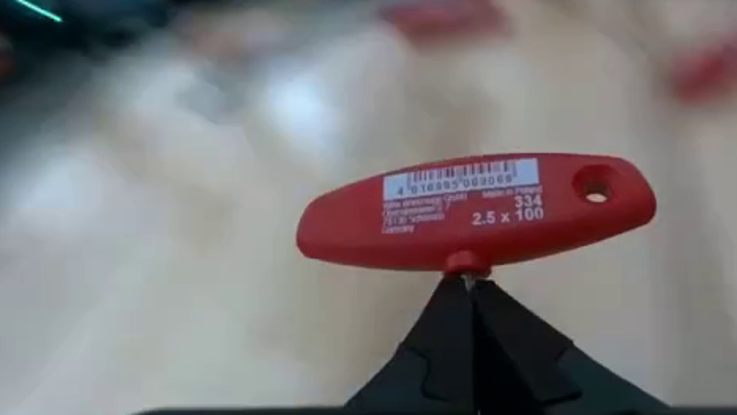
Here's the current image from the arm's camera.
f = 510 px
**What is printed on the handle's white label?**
A barcode with digits

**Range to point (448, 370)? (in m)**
0.065 m

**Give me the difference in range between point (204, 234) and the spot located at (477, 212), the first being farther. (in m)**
0.177 m

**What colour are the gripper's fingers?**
The gripper's fingers are black.

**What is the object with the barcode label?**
It is a hand tool with a T-shaped handle, likely a hex key.

